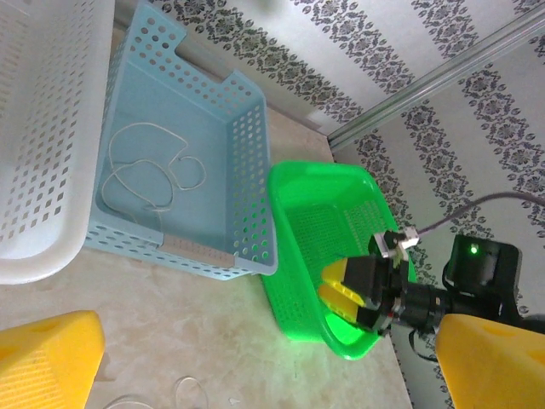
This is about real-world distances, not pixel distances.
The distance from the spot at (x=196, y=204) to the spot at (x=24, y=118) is 20.0 cm.
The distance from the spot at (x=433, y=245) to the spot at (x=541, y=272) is 18.9 cm.
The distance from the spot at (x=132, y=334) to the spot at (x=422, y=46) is 72.5 cm.
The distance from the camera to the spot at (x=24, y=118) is 29.7 cm.
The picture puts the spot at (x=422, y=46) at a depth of 67.4 cm.
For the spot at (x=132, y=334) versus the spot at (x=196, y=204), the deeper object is the spot at (x=196, y=204).
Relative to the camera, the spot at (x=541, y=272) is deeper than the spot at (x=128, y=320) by 28.7 cm.
